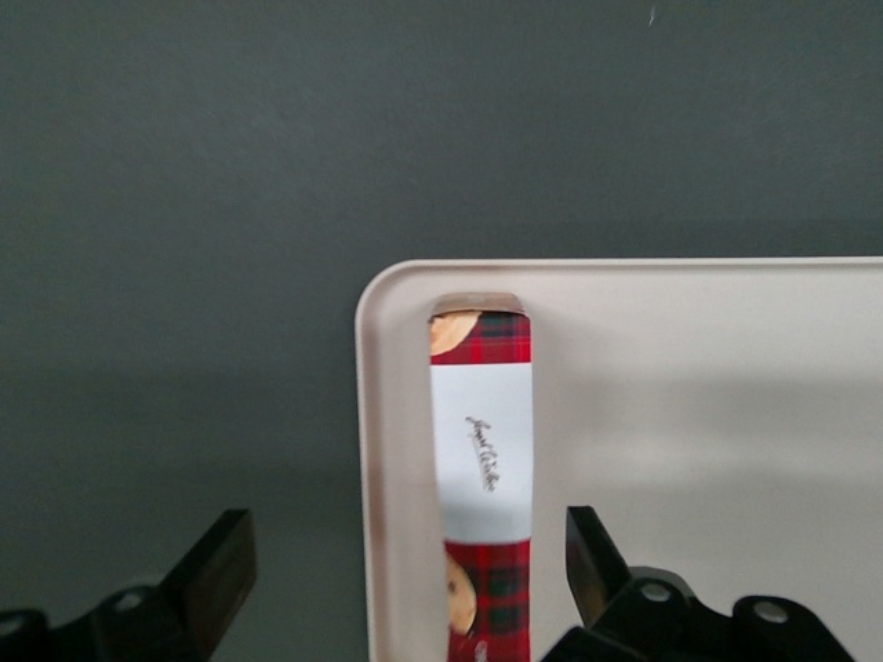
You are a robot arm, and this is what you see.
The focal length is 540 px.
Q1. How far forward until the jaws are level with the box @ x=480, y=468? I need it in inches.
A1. Approx. 1.5 inches.

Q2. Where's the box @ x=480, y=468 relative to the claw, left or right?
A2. Right, judging by the image.

